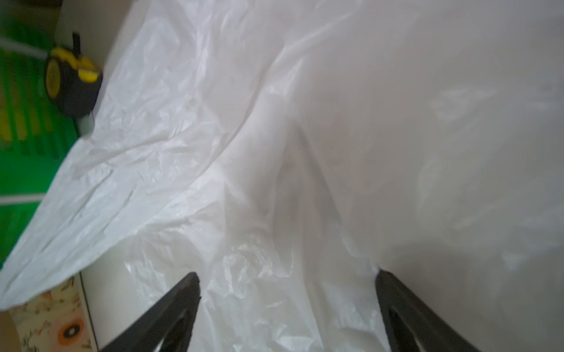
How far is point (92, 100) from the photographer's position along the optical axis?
0.26 meters

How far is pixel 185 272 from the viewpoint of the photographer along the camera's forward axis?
0.17 meters

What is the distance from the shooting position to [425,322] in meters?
0.07

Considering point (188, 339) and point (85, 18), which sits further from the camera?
point (85, 18)

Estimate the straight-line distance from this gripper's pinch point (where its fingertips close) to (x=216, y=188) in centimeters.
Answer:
7.7

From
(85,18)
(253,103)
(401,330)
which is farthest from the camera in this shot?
(85,18)

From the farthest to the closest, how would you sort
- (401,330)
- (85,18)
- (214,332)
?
(85,18), (214,332), (401,330)

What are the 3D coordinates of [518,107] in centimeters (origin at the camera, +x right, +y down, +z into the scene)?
(7.6, -2.0, 6.5)

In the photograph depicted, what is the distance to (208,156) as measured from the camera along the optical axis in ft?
0.44

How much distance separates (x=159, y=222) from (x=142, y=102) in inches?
3.79

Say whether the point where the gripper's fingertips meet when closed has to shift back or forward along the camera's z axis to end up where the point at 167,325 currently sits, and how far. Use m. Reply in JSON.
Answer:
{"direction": "back", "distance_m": 0.024}

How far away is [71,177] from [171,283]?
10.8 cm

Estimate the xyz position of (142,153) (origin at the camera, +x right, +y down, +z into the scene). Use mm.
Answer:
(-101, -11, 135)

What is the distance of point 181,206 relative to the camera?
0.15 metres

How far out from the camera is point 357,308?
0.326 feet

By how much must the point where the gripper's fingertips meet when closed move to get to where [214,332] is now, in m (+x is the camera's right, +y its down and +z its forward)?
(-0.055, 0.062, 0.052)

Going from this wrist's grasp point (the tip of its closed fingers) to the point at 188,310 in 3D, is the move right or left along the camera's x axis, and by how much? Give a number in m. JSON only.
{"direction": "left", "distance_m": 0.042}

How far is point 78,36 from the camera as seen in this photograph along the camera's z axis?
0.29 m

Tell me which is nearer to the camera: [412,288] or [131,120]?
[412,288]

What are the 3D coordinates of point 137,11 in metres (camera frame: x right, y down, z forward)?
(-0.163, -0.160, 0.211)

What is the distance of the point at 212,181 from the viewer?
0.14 meters

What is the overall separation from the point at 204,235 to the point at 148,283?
107 mm

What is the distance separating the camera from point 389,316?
0.08 m

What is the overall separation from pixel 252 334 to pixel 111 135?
155mm

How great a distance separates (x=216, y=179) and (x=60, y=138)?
0.960 feet

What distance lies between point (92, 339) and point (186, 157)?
0.36m

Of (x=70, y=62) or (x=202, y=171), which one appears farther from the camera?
(x=70, y=62)
